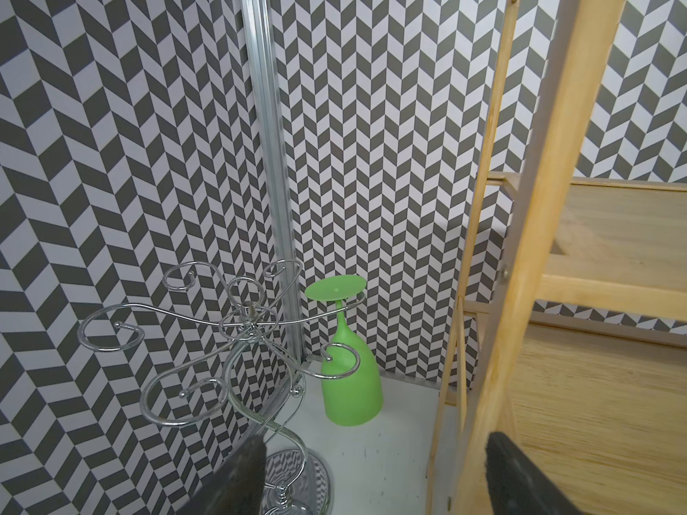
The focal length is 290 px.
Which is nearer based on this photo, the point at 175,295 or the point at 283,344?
the point at 175,295

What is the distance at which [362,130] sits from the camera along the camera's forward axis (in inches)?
21.12

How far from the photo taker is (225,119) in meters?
0.483

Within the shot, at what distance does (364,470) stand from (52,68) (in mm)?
609

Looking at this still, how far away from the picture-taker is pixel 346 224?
2.006 ft

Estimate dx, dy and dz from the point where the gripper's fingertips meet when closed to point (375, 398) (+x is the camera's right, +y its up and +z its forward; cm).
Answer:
(3.8, -11.8, 27.5)

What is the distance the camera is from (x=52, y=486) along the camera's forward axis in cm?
29.3

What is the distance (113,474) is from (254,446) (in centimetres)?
40.5

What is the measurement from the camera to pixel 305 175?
60.3cm

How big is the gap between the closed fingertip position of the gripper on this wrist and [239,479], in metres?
0.037

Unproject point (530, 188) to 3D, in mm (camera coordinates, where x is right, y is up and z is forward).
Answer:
(59, 20, 88)

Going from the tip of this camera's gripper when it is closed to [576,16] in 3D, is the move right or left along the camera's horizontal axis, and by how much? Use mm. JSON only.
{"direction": "right", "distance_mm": 54}

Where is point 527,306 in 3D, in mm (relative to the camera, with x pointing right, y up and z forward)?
(63, -16, 95)

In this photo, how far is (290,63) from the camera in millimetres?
540

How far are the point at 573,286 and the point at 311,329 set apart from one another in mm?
677

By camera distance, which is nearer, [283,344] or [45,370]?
[45,370]

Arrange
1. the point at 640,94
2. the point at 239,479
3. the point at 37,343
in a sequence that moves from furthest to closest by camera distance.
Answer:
the point at 640,94 > the point at 37,343 > the point at 239,479

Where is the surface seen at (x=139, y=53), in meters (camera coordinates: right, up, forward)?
(-0.228, 0.213, 0.353)

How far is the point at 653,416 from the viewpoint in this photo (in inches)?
7.90

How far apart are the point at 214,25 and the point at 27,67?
0.834 ft

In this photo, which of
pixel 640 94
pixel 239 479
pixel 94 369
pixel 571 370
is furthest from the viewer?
pixel 640 94

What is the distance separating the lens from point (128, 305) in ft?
1.089

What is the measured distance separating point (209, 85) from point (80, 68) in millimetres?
170

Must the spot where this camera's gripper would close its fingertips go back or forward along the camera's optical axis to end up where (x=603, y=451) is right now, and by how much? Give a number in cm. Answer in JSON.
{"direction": "forward", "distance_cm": 8.7}

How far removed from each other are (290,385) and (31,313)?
1.451 feet

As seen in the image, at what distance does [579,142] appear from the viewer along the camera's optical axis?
79mm

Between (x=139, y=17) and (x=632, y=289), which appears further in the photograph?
(x=139, y=17)
